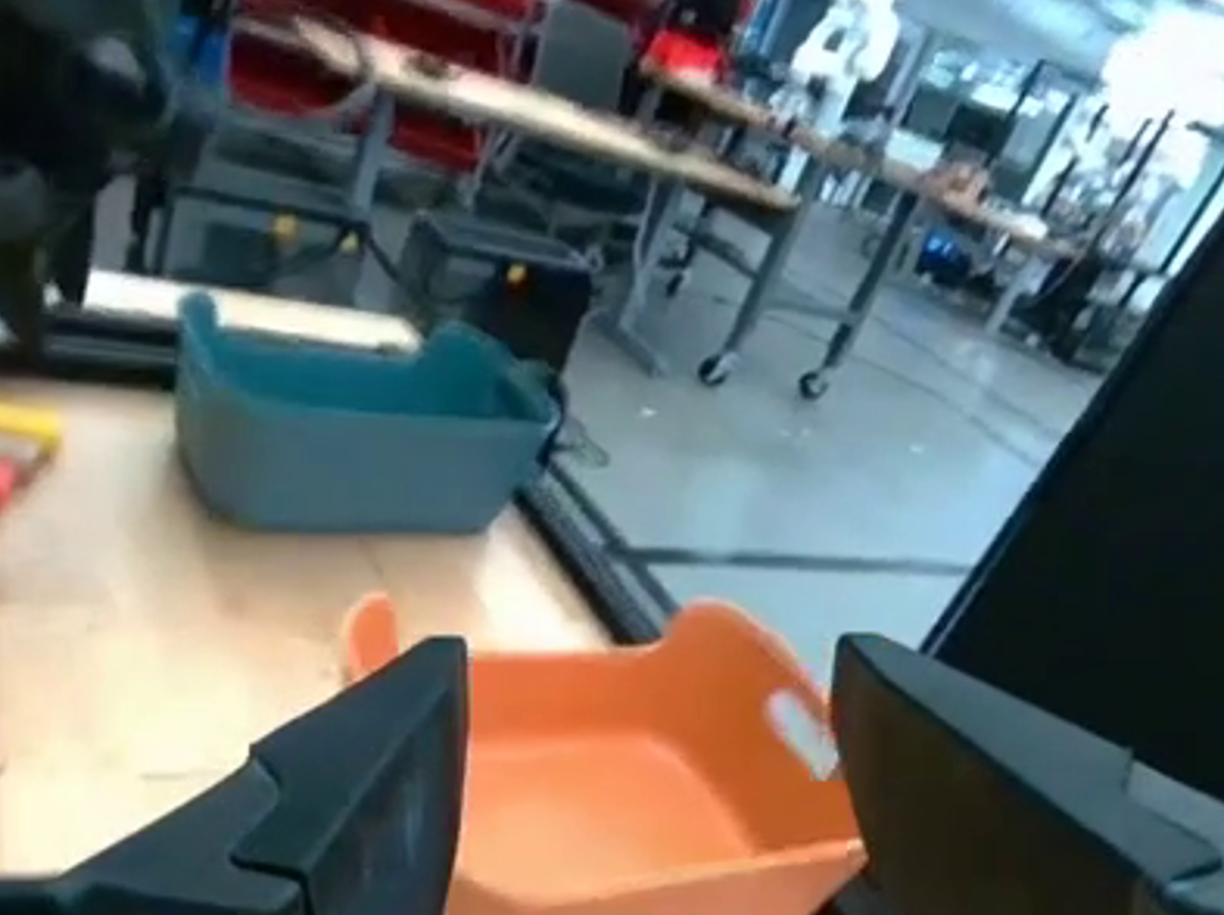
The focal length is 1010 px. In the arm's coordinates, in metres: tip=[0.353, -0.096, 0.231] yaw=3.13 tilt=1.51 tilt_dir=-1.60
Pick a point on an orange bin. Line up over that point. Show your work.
Orange bin: pixel (612, 760)
Spot straight below the gripper: below the picture
Error right in the picture ≈ 0.085 m
Error up in the picture ≈ 0.278 m
Picture right, in the arm's axes = (cos(yaw), sin(yaw)) = (cos(3.13), sin(3.13)) = (-1.000, 0.012)
Picture up, in the arm's axes = (-sin(yaw), cos(yaw)) = (-0.012, -1.000)
Move = error right × picture right + error up × picture up = 0.085 × (-1.000, 0.012) + 0.278 × (-0.012, -1.000) = (-0.088, -0.277) m
New position = tip + move = (0.353, -0.096) + (-0.088, -0.277) = (0.265, -0.373) m
Length of the move = √((-0.088)² + (-0.277)²) = 0.291 m
Lined up to begin with (within 0.02 m)? 0.291 ≥ 0.02, so no
